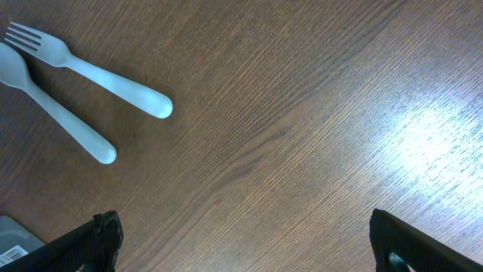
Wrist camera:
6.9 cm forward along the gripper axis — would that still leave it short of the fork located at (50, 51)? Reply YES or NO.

YES

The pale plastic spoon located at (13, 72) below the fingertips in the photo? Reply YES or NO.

NO

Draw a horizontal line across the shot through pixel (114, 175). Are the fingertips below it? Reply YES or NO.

YES

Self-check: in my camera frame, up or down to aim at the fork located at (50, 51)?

Up

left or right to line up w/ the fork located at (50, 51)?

Left

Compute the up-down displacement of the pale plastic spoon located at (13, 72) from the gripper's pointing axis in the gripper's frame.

3.0 cm up

